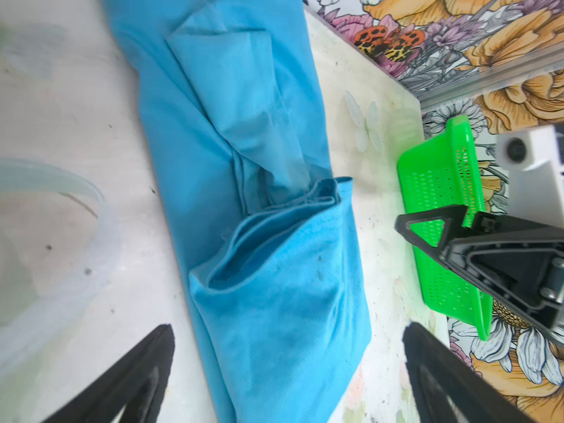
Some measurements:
If the hand keeps moving straight where it points, how far until the fingertips are level with the bright green perforated plastic tray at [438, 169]? (in mm)
305 millimetres
If the hand keeps moving straight where it points, how far until the fingertips are level with the blue cloth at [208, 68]? (in mm)
120 millimetres
Q: lateral offset of the bright green perforated plastic tray from the end effector's fingertips. (in mm)
238 millimetres right
